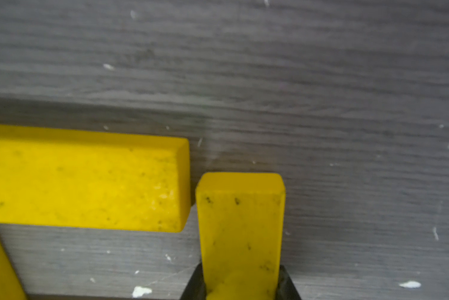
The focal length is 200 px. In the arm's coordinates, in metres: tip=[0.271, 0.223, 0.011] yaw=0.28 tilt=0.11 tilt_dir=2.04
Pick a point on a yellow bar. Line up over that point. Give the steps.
Yellow bar: at (50, 176)
Spot straight below the gripper: (251, 274)
Error right in the picture ≈ -0.063 m
Error up in the picture ≈ 0.053 m
Picture right, in the arm's axes = (cos(yaw), sin(yaw)) = (cos(0.28), sin(0.28)) = (0.961, 0.276)
Picture up, in the arm's axes = (-sin(yaw), cos(yaw)) = (-0.276, 0.961)
Move = error right · picture right + error up · picture up = -0.063 · (0.961, 0.276) + 0.053 · (-0.276, 0.961) = (-0.075, 0.034) m
Target = tip + move = (0.271, 0.223) + (-0.075, 0.034) = (0.196, 0.257) m
Distance to move = √((-0.075)² + 0.034²) = 0.082 m
Lined up to begin with (within 0.02 m)? 0.082 ≥ 0.02, so no
